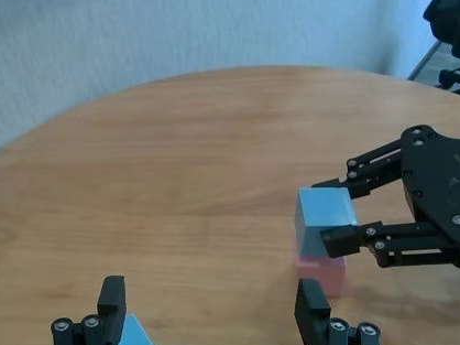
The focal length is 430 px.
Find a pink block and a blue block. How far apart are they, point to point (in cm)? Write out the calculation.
Pink block: at (327, 270), depth ≈ 26.7 cm
Blue block: at (325, 208), depth ≈ 25.7 cm
Offset across the image ≈ 3.9 cm
Depth offset = 26.7 - 25.7 = 1.0 cm
Total distance = sqrt(offset across the image^2 + depth offset^2) = sqrt(3.9^2 + 1.0^2) = 4.0 cm
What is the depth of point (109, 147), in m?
0.478
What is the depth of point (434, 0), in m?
1.524
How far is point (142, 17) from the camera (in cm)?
62.8
